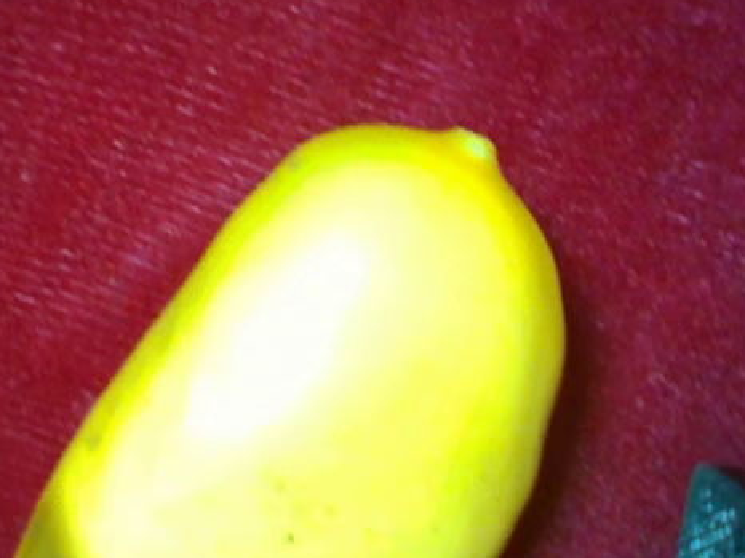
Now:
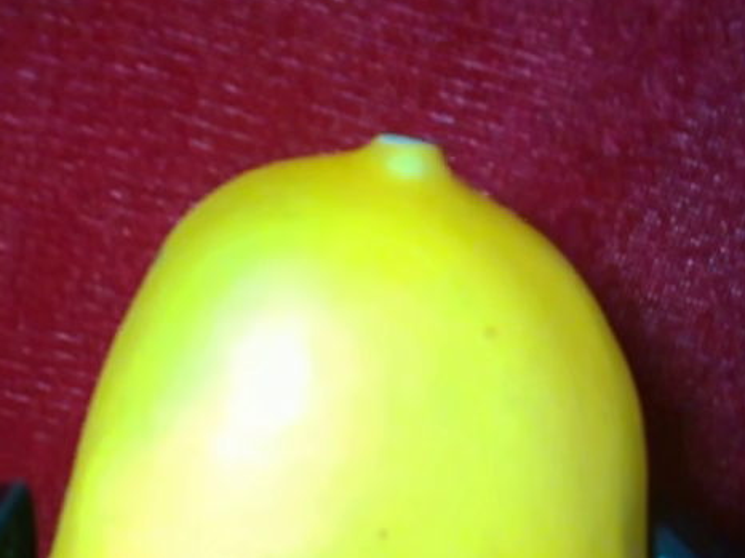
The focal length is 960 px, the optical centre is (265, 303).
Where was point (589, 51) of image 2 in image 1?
[470, 64]
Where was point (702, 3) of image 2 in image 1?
[553, 37]
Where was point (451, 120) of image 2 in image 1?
[372, 107]
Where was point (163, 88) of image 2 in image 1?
[160, 65]
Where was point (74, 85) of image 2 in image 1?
[93, 57]
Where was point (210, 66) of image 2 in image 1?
[197, 51]
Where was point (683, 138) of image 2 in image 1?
[535, 133]
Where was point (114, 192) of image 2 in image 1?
[116, 141]
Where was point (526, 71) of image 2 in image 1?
[426, 75]
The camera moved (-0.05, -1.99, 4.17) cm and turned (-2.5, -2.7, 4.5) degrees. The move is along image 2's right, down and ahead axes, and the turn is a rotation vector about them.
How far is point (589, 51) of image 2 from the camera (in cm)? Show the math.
In image 1: (470, 64)
Lens distortion: small
With the camera's turn undone = (470, 64) rotated by (2.5, 2.7, -4.5) degrees = (499, -1)
Disparity in x = 499 - 589 = -90 px
Pixels from centre = 499 - 265 = 234 px
Depth = (focal length * move right - pixels from centre * move ahead) / disparity = (960 * (-0.05) - 234 * 4.17) / (-90) = (-48 - 975.78) / (-90) = -1023.78 / (-90) = 11.4 cm
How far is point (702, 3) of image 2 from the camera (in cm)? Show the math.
In image 1: (553, 37)
Lens distortion: small
With the camera's turn undone = (553, 37) rotated by (2.5, 2.7, -4.5) degrees = (583, -37)
Disparity in x = 583 - 702 = -119 px
Pixels from centre = 583 - 265 = 318 px
Depth = (focal length * move right - pixels from centre * move ahead) / disparity = (960 * (-0.05) - 318 * 4.17) / (-119) = (-48 - 1326.06) / (-119) = -1374.06 / (-119) = 11.5 cm
